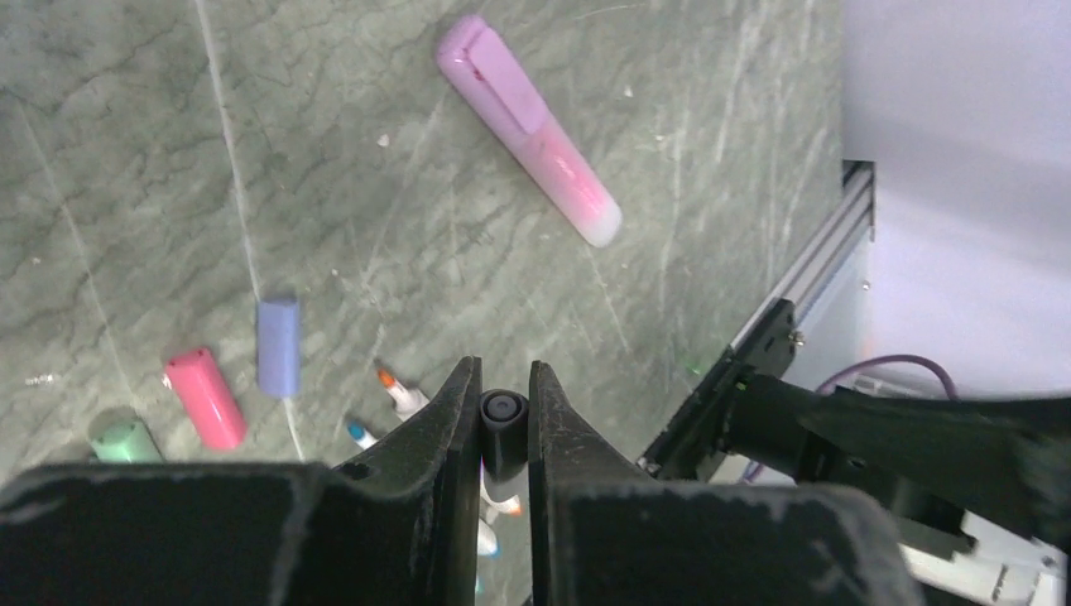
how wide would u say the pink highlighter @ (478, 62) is 2.1 cm
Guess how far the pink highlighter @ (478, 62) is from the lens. 18.5 cm
